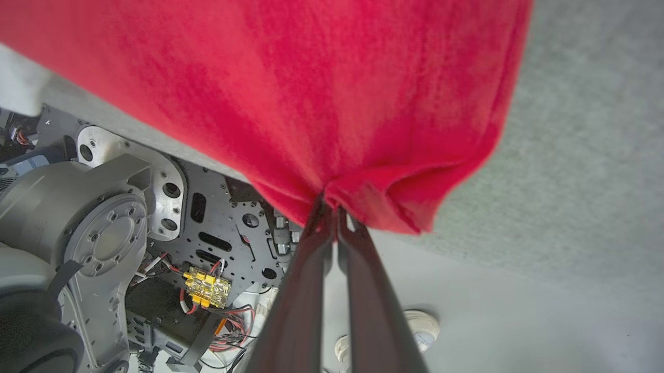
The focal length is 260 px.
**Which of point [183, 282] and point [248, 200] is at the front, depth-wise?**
point [248, 200]

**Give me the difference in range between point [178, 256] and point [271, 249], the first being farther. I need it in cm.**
7.1 cm

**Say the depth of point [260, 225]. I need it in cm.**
36.6 cm

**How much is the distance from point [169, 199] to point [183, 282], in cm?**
19.9 cm

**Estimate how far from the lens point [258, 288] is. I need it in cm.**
44.0 cm

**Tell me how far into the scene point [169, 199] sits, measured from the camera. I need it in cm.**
38.6 cm

